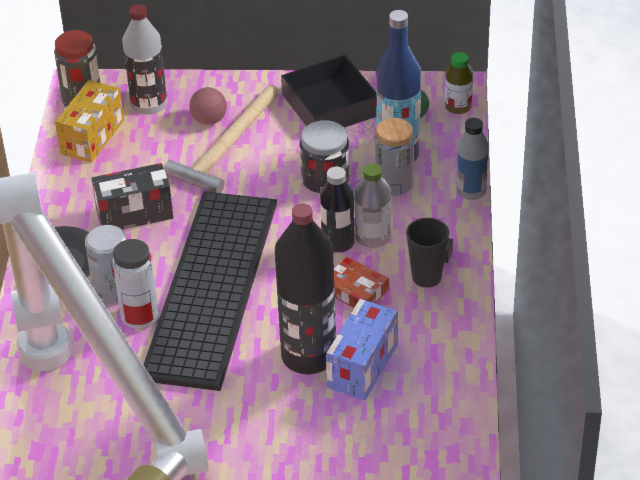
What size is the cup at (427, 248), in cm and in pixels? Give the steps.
Real size ≈ 11.4 cm
Edges: (427, 218), (427, 287)
Apparent size = 287 − 218 = 69 px
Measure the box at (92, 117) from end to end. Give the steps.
Real size ≈ 15.2 cm
Edges: (64, 154), (115, 87)
Apparent size = √((115 − 64)² + (154 − 87)²) = 84 px
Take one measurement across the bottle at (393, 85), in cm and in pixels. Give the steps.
Real size ≈ 7.5 cm
Edges: (376, 85), (420, 85)
Apparent size = 420 − 376 = 44 px
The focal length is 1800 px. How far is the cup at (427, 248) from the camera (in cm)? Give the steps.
Distance from the camera = focal length × real size / apparent size = 1800 × 11.4 / 69 = 297.4 cm
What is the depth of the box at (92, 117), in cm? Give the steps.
Distance from the camera = focal length × real size / apparent size = 1800 × 15.2 / 84 = 325.7 cm
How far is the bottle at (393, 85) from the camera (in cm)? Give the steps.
Distance from the camera = focal length × real size / apparent size = 1800 × 7.5 / 44 = 306.8 cm
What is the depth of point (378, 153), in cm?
306.0
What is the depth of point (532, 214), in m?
3.242
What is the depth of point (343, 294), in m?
2.920
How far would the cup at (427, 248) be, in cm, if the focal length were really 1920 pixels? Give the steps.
Distance from the camera = focal length × real size / apparent size = 1920 × 11.4 / 69 = 317.2 cm
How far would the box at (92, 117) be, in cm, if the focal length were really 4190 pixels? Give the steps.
Distance from the camera = focal length × real size / apparent size = 4190 × 15.2 / 84 = 758.2 cm
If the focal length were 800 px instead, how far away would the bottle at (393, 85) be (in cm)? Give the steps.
Distance from the camera = focal length × real size / apparent size = 800 × 7.5 / 44 = 136.4 cm
